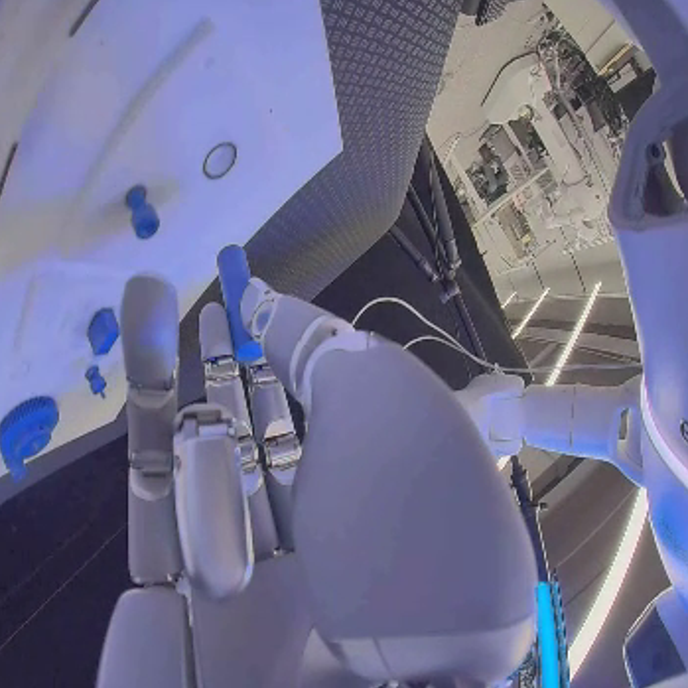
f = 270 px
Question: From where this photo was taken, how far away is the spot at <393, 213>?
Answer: 52.8 centimetres

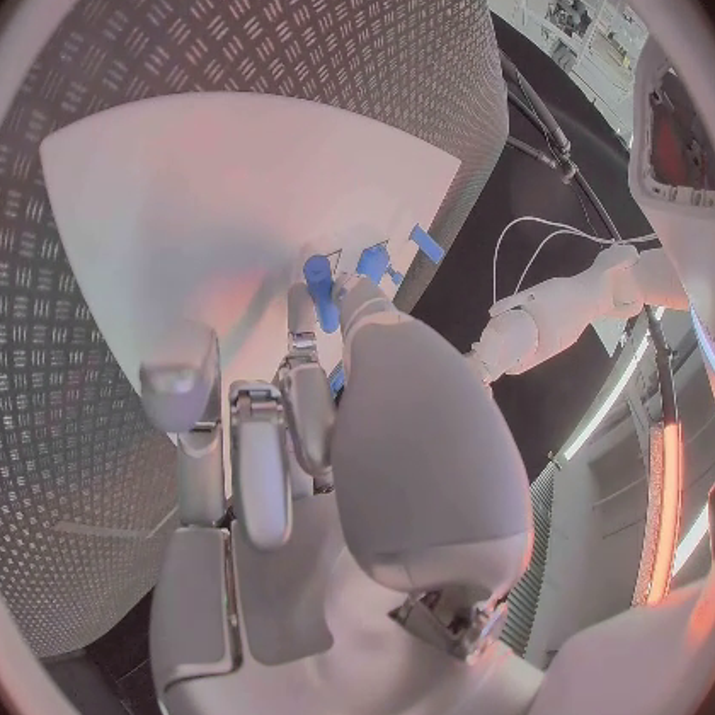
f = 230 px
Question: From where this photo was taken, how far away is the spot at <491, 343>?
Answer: 34.3 centimetres

